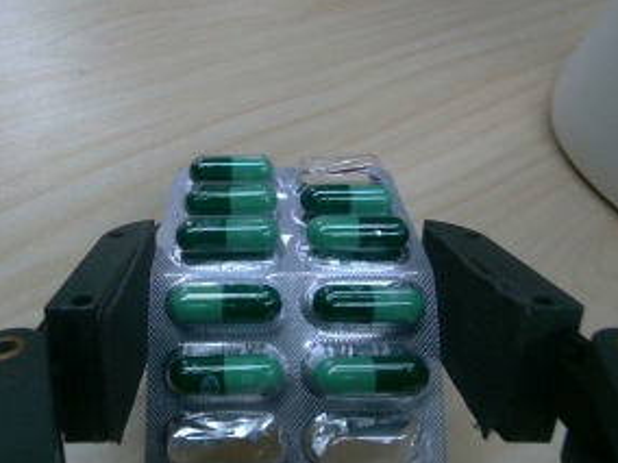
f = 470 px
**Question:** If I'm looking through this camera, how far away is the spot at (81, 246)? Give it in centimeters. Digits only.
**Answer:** 13.0

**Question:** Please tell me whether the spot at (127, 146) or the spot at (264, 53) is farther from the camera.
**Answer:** spot at (264, 53)

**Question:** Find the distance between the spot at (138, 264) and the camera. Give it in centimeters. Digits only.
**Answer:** 7.8

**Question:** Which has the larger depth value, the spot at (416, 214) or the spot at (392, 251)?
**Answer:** spot at (416, 214)

